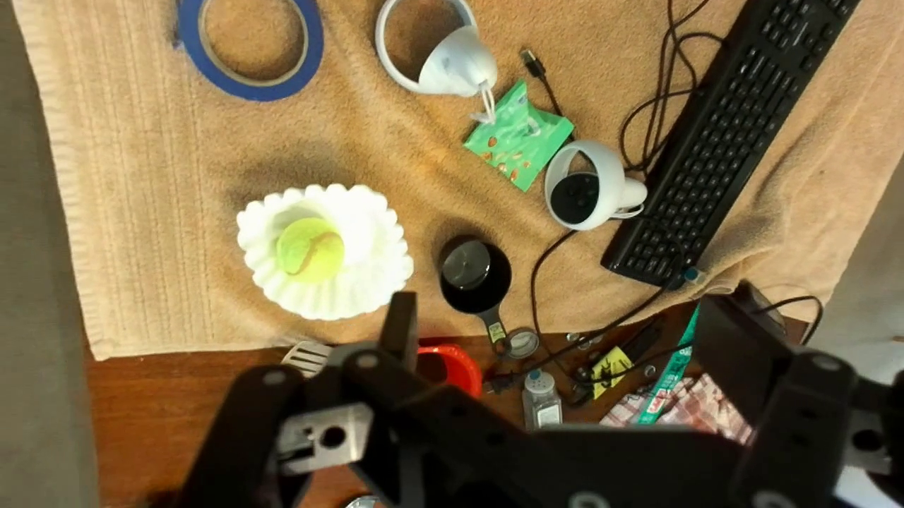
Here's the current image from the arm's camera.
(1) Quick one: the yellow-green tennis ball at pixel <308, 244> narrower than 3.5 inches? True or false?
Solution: True
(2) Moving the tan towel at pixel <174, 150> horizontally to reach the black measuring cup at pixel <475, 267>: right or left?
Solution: right
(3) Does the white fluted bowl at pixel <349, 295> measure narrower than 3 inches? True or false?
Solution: False
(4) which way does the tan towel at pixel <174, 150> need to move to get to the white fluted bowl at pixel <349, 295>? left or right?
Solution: right
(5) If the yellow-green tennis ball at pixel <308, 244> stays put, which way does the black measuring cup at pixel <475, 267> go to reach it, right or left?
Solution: left
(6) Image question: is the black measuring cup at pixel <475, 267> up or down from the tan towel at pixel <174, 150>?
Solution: down
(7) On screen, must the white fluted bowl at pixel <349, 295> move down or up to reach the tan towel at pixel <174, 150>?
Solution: up
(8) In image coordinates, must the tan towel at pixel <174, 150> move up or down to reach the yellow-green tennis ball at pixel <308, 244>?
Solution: down
